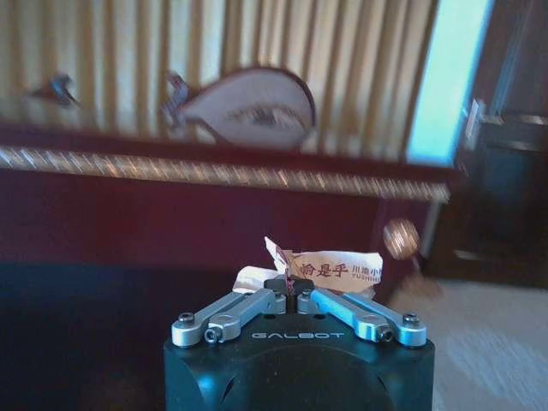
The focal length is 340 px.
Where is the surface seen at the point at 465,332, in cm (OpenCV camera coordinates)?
(85.6, 55.4, 146.4)

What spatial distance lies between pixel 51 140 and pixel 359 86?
2.518 m

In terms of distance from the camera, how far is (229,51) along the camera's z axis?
90.50 inches

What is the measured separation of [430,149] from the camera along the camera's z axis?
6.603 feet

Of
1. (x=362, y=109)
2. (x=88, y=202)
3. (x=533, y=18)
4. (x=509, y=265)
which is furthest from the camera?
(x=362, y=109)

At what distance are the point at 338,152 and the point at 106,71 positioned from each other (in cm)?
232.8

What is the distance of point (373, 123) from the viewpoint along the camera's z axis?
103.15 inches

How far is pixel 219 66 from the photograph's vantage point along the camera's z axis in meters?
2.248

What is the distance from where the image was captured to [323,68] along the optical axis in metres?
2.437

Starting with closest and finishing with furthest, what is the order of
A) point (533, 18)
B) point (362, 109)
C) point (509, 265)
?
point (533, 18)
point (509, 265)
point (362, 109)

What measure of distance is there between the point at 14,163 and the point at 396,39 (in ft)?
8.939

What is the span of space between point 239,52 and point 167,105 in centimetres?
79.3

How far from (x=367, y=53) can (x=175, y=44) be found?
4.486ft

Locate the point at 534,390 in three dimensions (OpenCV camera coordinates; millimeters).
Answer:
(928, 645, 1174)

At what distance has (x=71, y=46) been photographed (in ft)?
6.993

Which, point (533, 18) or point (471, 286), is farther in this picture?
point (471, 286)

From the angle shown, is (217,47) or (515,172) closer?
(515,172)

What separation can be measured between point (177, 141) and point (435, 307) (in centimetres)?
167.7

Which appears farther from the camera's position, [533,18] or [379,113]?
[379,113]

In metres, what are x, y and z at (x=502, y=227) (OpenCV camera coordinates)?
(1.295, 0.113, 1.863)

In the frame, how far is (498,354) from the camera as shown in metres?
1.342

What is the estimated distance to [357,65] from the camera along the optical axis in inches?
97.69

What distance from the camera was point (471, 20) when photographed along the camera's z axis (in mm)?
1745
